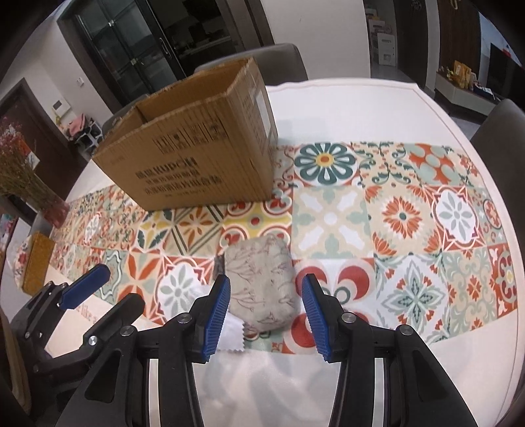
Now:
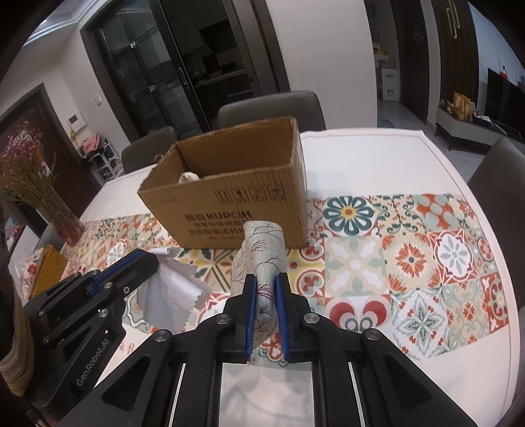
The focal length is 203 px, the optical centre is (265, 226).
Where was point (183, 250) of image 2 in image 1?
[147, 213]
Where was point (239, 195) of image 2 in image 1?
[177, 139]
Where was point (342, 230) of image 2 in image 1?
[315, 179]
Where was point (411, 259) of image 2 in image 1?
[402, 216]
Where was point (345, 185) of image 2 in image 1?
[323, 132]
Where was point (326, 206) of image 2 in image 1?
[299, 153]
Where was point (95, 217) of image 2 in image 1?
[78, 195]
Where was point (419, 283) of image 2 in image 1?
[412, 246]
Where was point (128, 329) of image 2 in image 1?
[99, 303]
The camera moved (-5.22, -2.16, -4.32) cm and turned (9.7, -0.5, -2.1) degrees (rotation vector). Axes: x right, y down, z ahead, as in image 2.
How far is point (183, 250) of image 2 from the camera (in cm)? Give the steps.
Match in image 1: (147, 213)
Lens distortion: too large to triangulate
Estimated depth ≈ 36.7 cm
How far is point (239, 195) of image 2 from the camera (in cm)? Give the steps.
Match in image 1: (177, 139)
Lens distortion: too large to triangulate
Estimated depth ≈ 22.9 cm
